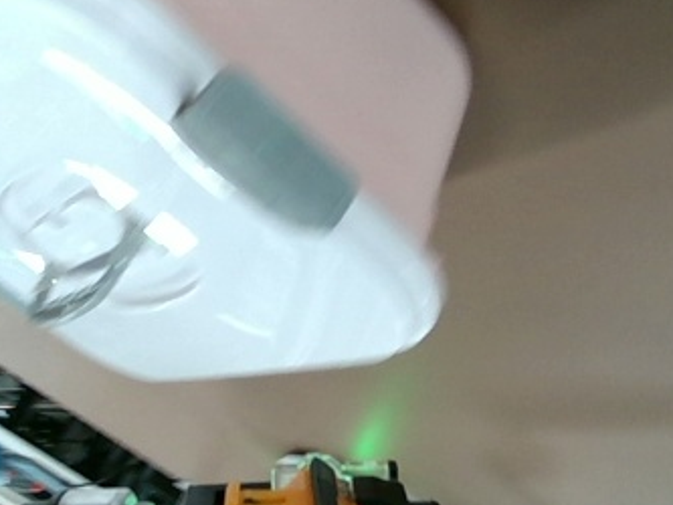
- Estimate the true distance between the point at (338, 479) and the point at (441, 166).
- They're about 24.0 cm apart.
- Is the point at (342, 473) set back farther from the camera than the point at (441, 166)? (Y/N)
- N
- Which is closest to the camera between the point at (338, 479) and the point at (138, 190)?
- I'd say the point at (338, 479).
